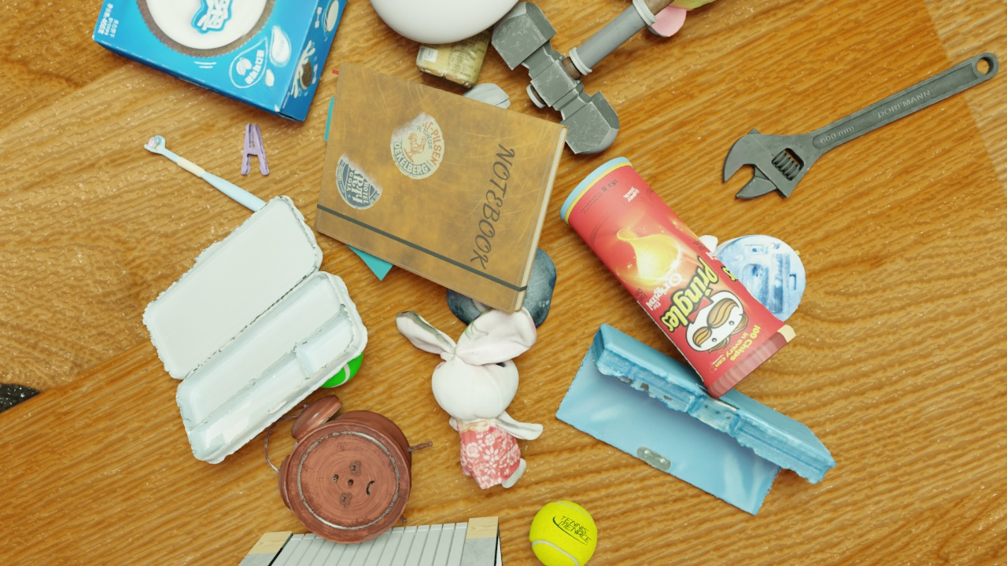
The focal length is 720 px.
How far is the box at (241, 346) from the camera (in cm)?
68.1
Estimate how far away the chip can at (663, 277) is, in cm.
63.5
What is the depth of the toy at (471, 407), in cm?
68.4
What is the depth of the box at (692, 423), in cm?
68.3
